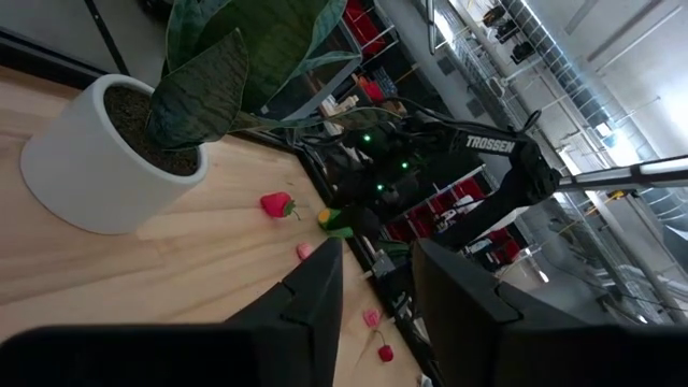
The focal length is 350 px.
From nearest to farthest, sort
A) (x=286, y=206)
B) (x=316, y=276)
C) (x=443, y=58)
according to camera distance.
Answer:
(x=316, y=276) → (x=286, y=206) → (x=443, y=58)

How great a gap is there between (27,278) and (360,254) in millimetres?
632

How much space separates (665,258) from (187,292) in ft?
15.54

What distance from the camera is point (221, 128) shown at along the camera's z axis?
22.9cm

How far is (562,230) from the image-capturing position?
14.711 feet

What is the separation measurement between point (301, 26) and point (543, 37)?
4175 millimetres

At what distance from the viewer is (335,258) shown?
0.294 feet

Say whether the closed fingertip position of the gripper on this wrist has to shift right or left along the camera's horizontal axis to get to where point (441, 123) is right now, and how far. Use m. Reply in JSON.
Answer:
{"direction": "right", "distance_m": 0.140}

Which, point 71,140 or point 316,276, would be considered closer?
point 316,276

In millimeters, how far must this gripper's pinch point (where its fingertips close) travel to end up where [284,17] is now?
131

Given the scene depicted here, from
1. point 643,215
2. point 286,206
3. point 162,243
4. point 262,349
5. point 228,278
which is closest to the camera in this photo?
point 262,349

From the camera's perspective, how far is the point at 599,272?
14.391 ft

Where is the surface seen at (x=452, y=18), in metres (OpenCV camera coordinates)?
(1.377, -2.324, 4.512)

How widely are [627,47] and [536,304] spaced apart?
3942mm

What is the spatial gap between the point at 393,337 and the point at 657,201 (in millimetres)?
3768

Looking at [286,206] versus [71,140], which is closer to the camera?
[71,140]

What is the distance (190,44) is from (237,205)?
10.45 inches

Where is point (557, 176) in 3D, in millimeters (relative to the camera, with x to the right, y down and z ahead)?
(393, -37, 643)

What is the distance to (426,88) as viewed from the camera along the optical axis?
15.436 ft

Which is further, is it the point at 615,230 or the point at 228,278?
the point at 615,230

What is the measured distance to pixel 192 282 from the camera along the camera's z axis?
1.005ft

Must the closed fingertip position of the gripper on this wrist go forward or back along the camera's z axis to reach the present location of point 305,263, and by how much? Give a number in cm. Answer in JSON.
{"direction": "back", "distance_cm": 2.4}

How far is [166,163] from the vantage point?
24.7 cm

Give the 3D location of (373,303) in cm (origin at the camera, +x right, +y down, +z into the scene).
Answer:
(5.4, 21.3, 69.4)

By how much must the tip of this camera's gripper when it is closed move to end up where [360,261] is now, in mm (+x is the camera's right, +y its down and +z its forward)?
(21, 126, 670)

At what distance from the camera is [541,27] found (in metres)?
3.45

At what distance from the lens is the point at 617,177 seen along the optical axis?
9.009 feet
